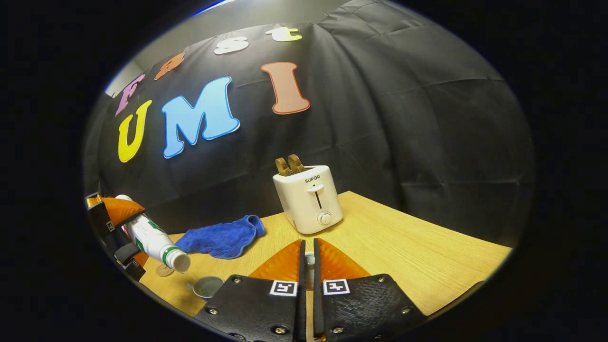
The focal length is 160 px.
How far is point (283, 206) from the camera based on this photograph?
44.3cm

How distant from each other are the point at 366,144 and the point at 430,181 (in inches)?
10.96

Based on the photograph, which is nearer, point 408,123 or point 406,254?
point 406,254

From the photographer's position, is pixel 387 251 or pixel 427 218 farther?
pixel 427 218

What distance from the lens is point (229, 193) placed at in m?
0.504

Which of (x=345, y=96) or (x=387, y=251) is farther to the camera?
(x=345, y=96)

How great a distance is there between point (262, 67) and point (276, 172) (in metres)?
0.552

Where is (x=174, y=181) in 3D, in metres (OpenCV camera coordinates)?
(-0.509, 0.026, 0.432)

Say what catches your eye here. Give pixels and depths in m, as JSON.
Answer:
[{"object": "black cloth wall", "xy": [380, 119], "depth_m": 0.448}, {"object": "pale wood-grain table", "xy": [403, 247], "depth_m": 0.176}]

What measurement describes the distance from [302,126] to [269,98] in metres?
0.193

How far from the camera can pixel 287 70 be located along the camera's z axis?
1.768 ft

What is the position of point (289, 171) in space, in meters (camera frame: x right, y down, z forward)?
(-0.038, -0.012, 0.395)

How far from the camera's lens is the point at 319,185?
314 mm

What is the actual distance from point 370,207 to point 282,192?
0.768 ft

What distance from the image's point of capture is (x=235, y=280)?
61mm

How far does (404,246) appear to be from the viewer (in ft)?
0.582

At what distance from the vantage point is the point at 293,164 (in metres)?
0.413

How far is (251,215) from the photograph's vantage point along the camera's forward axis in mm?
401
